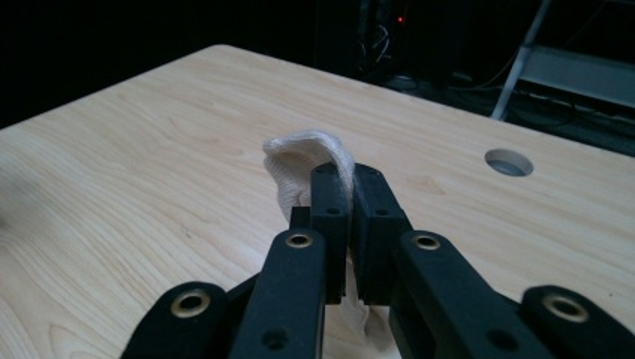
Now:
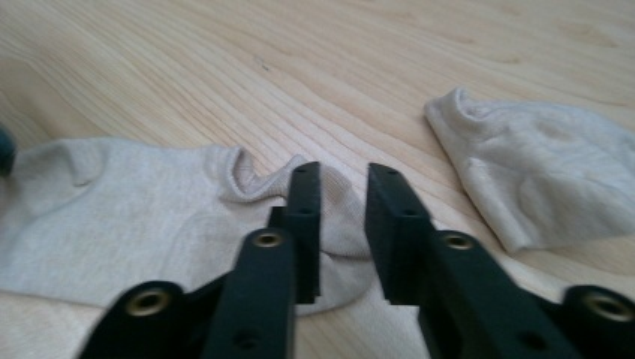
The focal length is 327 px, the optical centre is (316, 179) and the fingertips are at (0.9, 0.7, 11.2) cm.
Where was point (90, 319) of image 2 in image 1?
out of view
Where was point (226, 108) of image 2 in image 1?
[155, 274]
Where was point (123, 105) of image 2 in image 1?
[76, 278]
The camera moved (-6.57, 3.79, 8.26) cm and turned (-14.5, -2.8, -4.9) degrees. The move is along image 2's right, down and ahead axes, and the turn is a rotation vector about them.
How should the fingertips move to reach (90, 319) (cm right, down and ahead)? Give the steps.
Match in image 1: out of view, so can't triangulate
Depth ≈ 11.8 cm
Right of the camera ≈ -8.3 cm
Down from the camera ≈ 5.1 cm
From the fingertips = (right, down, depth) − fingertips = (-8.3, 5.1, 11.8) − (0.9, 0.7, 11.2) = (-9.2, 4.4, 0.6) cm
Between the fingers? no
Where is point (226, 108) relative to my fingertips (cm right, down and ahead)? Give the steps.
Match in image 1: (155, 274)
Lens distortion: small
Corrected for the turn = (155, 274) rotated by (14.5, 2.8, 4.9) degrees = (176, 175)
Parallax in y = 175 − 108 = 67 px
Pixels from centre = 175 − 179 = -4 px
Depth = (focal length × move down − pixels from centre × move ahead) / parallax = (327 × 3.79 − (-4) × 8.26) / 67 = (1239.33 − (-33.04)) / 67 = 1272.37 / 67 = 19.0 cm
Right of the camera = (x − centre x) × depth / focal length = (226 − 316) × 19.0 / 327 = -5.2 cm
Down from the camera = (y − centre y) × depth / focal length = (108 − 179) × 19.0 / 327 = -4.1 cm
From the fingertips = (right, down, depth) − fingertips = (-5.2, -4.1, 19.0) − (0.9, 0.7, 11.2) = (-6.1, -4.8, 7.8) cm
Between the fingers? no
